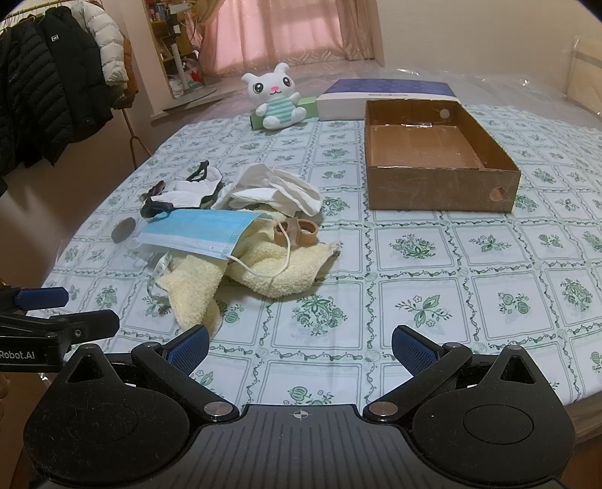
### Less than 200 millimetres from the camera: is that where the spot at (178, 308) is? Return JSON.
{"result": false}

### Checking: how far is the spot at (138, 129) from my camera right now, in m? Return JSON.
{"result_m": 1.458}

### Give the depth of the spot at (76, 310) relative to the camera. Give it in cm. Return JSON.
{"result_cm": 32.7}

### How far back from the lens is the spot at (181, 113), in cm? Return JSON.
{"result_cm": 148.4}

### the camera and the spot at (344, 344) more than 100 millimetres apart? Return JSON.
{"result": true}

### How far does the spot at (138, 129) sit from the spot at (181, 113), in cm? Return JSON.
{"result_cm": 30.9}

